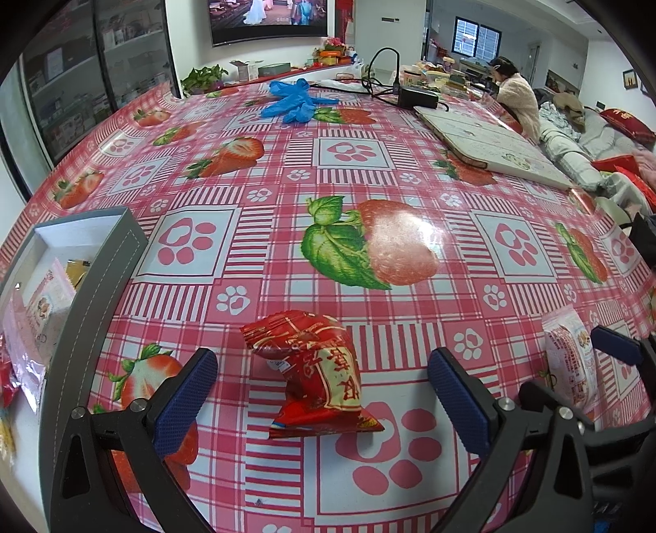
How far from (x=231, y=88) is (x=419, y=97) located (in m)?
0.406

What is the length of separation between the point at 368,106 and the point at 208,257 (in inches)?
13.53

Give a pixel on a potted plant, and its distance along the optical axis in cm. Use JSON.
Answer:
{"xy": [203, 78], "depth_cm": 123.8}

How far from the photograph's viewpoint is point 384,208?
171 mm

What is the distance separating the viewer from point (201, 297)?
0.129 metres

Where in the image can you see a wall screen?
(269, 16)

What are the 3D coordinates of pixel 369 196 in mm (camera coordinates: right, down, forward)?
(35, -62, 179)

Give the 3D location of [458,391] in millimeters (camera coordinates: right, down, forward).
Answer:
(49, 40, 75)

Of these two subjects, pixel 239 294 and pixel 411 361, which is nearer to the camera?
pixel 411 361

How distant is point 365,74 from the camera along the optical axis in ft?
8.473

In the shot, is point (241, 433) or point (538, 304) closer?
point (241, 433)

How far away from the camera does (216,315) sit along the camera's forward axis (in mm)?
123

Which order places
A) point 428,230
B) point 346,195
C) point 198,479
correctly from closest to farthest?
point 198,479 → point 428,230 → point 346,195

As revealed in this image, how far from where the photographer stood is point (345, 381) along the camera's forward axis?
0.261 feet

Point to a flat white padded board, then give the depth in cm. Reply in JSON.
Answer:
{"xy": [487, 143], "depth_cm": 25.1}

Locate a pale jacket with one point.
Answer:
(516, 102)

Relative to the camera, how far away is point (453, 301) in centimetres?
12.7

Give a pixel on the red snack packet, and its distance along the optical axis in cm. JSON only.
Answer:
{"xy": [315, 373], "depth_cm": 8.3}

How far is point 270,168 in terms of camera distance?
204 mm

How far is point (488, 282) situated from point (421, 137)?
0.691 ft

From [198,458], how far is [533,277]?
23.1 centimetres

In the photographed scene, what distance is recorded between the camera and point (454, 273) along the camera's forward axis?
0.138 m

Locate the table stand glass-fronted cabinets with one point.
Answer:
[94,74]
